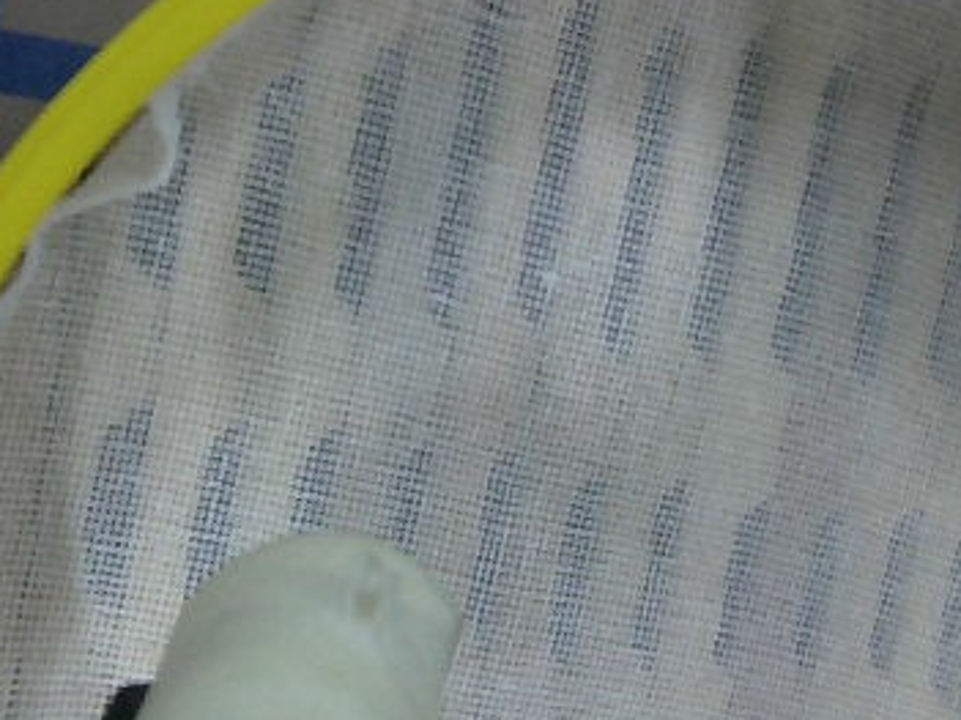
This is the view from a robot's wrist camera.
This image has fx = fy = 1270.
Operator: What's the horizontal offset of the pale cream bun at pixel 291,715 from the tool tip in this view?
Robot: left: 0.029 m
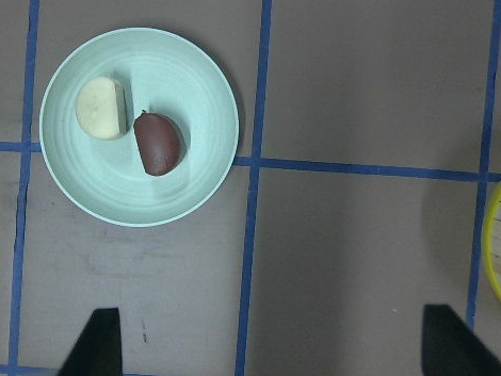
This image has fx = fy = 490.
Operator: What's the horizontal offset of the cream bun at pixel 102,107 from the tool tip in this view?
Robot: left: 0.137 m
